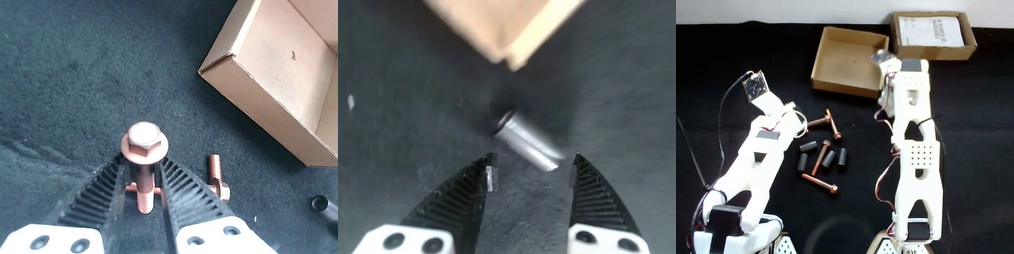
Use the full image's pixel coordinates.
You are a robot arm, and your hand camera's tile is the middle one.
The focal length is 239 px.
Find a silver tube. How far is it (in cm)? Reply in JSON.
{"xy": [526, 140], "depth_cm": 12.9}
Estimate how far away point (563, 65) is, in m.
0.116
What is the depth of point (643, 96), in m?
0.121
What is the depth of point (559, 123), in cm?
13.1
